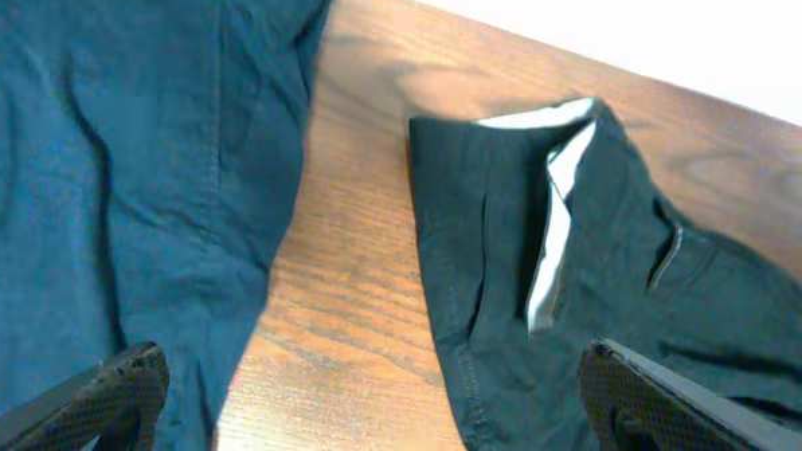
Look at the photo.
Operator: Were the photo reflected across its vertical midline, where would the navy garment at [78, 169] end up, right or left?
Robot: right
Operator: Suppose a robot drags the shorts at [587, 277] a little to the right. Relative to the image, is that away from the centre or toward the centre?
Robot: away from the centre
